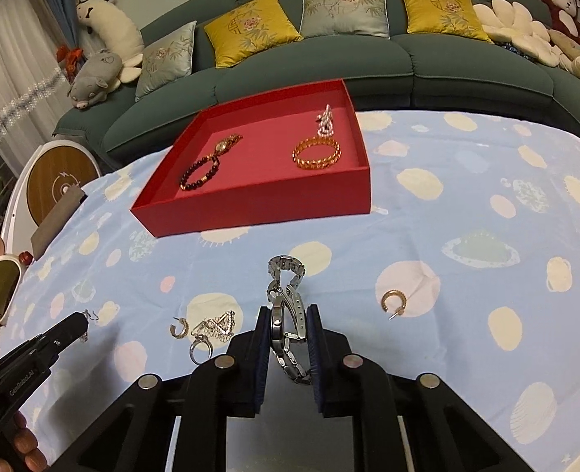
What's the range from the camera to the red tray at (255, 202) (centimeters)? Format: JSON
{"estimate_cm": 21.4}
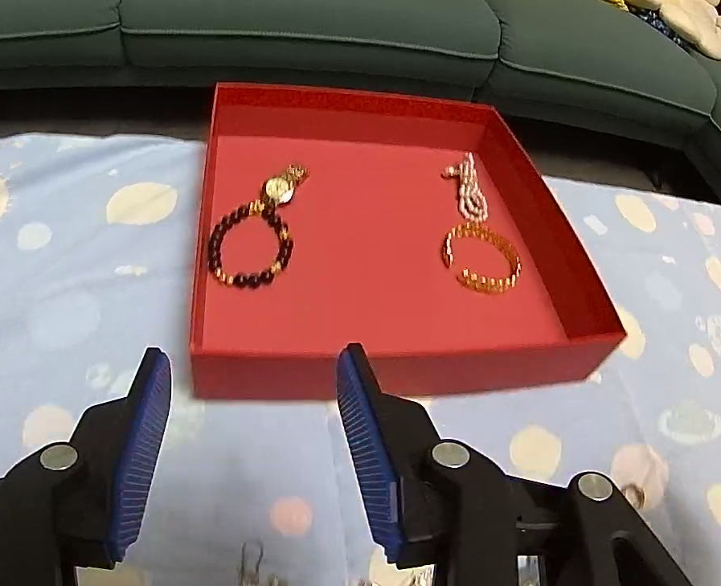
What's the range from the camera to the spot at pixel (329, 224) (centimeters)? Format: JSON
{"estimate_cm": 34.0}
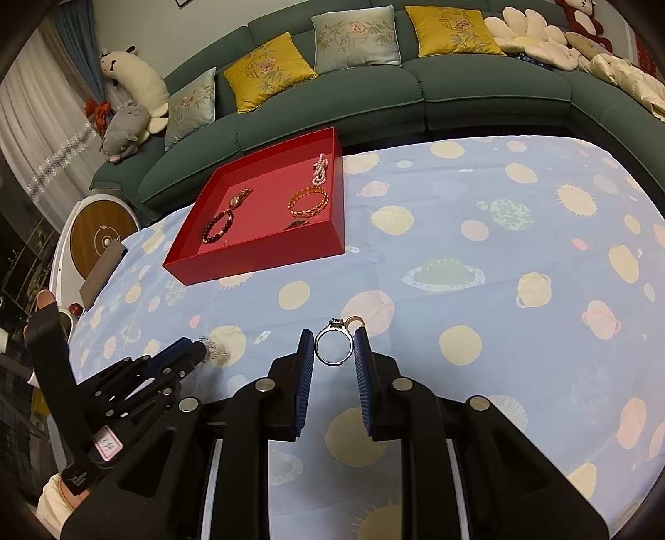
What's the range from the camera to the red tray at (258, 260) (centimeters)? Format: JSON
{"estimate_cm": 27.6}
